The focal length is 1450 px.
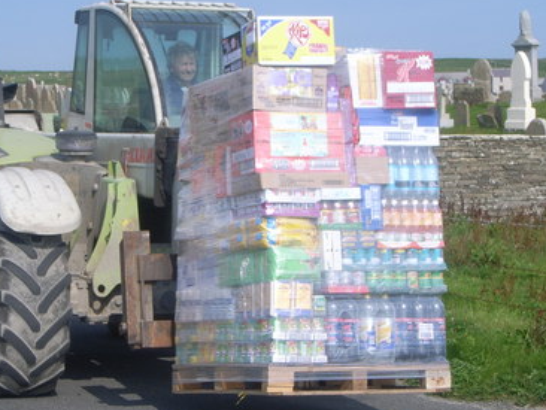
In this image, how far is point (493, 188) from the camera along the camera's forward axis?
25.3m

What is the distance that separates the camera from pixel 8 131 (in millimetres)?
10487

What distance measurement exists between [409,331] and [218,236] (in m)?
1.14

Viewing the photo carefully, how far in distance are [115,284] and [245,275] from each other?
58.4 inches

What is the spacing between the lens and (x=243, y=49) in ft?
25.6

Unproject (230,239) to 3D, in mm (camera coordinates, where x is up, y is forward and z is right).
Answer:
(-182, 7663, -225)

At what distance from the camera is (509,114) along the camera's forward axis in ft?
117

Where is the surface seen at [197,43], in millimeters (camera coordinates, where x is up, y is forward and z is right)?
(1063, 9556, -497)

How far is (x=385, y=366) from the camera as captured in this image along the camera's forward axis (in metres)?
7.66

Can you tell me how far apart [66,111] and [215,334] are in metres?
3.04

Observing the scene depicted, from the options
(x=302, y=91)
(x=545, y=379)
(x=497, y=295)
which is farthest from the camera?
(x=497, y=295)

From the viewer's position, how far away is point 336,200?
7.62 m

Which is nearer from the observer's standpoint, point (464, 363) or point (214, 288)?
point (214, 288)

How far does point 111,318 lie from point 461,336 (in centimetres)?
286

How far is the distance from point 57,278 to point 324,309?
1.77 meters

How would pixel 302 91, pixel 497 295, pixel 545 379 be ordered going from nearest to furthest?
pixel 302 91 < pixel 545 379 < pixel 497 295

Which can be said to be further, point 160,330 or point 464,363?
point 464,363

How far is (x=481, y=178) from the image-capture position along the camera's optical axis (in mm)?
25276

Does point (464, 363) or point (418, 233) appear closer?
point (418, 233)

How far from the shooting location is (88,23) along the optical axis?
987 centimetres

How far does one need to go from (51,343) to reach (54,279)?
1.23 ft

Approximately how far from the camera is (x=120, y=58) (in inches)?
376

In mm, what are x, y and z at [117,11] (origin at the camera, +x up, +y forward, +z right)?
(1277, 9527, -1027)
